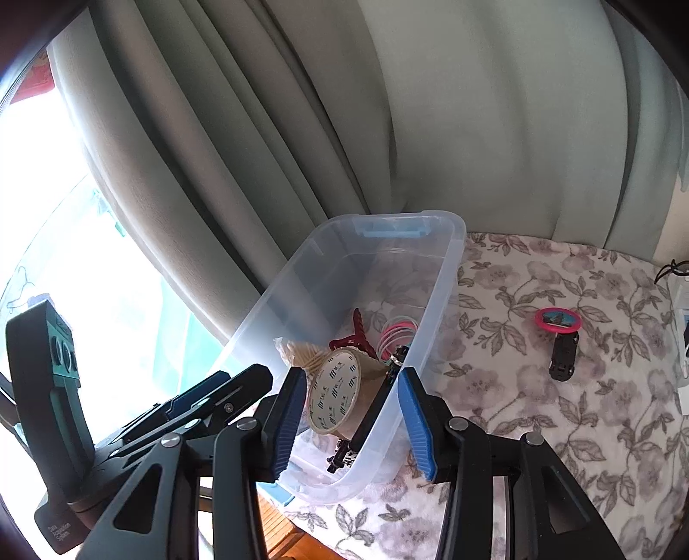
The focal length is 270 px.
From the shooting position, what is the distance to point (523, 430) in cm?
22.2

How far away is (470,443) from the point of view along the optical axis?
0.220ft

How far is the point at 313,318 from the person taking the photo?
367 millimetres

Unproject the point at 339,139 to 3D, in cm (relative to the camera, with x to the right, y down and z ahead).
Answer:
(-1.7, -27.9, 38.9)

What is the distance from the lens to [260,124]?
12.06 inches

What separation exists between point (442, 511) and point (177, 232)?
40.1 cm

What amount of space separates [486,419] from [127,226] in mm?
462

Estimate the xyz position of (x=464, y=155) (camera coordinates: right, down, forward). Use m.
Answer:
(0.168, -0.217, 0.317)

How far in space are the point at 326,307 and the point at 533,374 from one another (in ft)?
0.98

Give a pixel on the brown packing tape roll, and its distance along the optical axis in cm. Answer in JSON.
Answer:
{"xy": [339, 389], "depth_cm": 23.4}

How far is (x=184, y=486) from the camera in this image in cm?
5.1

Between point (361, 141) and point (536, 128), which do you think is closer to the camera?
point (536, 128)

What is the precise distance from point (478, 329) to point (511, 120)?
0.29 metres

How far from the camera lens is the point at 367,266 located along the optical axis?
0.39 m

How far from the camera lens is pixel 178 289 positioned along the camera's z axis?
0.27 meters

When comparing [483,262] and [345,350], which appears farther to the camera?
[483,262]

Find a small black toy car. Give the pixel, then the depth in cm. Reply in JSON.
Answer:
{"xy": [564, 357], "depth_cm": 23.2}

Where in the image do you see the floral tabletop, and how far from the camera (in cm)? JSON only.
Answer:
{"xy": [560, 431], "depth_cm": 19.8}

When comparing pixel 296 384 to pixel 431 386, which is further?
pixel 431 386

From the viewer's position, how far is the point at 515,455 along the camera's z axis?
63mm
